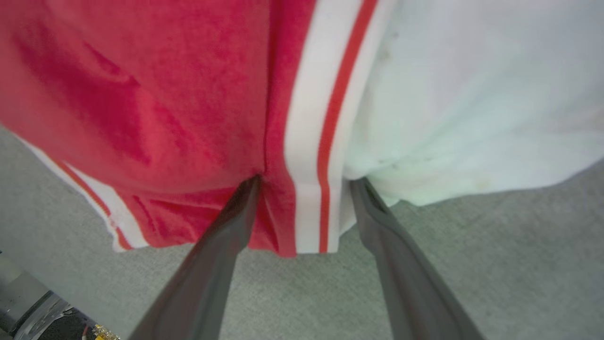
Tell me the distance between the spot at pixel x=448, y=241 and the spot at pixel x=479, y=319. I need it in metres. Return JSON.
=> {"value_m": 0.050}
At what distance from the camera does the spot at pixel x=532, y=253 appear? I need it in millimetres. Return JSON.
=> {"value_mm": 91}
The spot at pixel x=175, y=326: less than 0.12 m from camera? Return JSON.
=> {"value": true}
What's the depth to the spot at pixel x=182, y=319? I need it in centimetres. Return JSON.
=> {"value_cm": 5.5}
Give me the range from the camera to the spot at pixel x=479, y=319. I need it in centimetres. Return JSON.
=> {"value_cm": 10.3}
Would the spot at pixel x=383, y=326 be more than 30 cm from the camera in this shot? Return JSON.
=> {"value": false}
